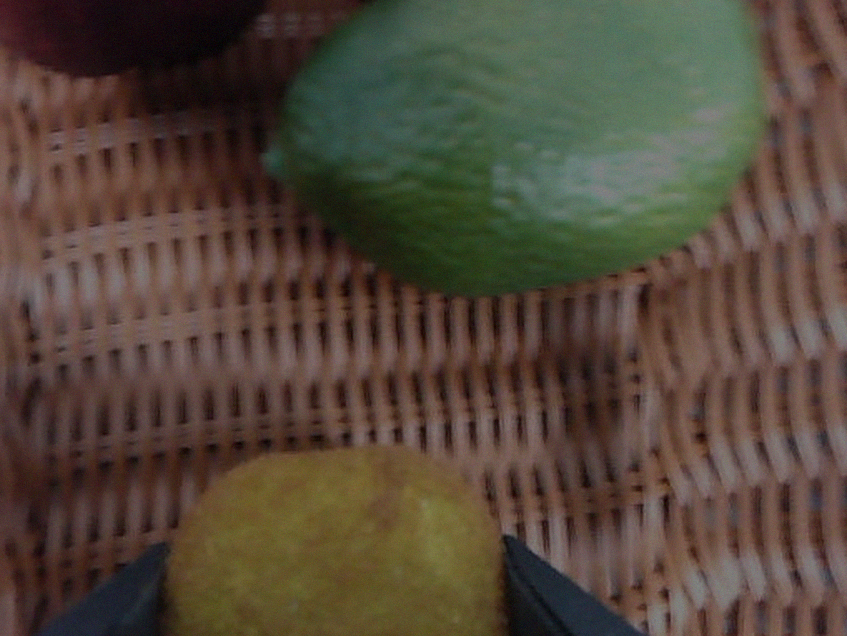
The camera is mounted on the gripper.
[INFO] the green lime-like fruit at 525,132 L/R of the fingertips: Right.
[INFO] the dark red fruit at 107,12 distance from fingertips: 99 mm.
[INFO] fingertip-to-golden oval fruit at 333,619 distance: 28 mm.
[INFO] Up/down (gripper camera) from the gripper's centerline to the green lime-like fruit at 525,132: Up.
